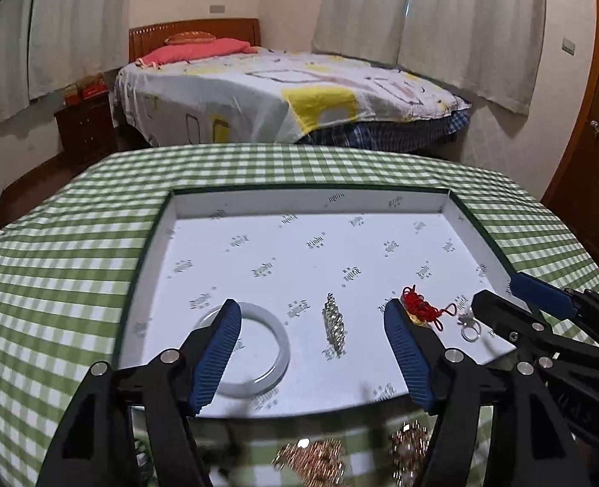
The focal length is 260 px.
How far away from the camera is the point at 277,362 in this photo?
0.521 ft

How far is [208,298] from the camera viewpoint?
0.197 m

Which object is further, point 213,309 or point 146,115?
point 146,115

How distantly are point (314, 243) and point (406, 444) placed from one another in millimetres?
190

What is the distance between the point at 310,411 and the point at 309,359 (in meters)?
0.038

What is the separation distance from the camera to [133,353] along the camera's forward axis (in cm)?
14.3

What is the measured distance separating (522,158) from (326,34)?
5.585ft

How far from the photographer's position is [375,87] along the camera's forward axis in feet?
2.498

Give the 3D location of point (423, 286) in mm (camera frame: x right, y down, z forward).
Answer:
(113, 40, 218)

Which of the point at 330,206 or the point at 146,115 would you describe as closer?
the point at 330,206

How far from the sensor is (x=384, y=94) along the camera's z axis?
71.9cm

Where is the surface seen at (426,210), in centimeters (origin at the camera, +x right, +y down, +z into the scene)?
(16.0, -4.2, 30.1)

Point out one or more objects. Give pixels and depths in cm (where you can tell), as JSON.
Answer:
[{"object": "white round bangle", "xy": [266, 347]}, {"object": "big white box lid", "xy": [309, 202], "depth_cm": 27.7}, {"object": "sparkly silver chain", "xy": [333, 325]}]

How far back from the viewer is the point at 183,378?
0.069 m

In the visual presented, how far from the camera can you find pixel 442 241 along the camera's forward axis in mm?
265

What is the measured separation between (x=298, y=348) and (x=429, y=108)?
112.9 cm

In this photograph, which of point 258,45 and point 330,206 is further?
point 258,45

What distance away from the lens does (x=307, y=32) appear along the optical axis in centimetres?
175.7
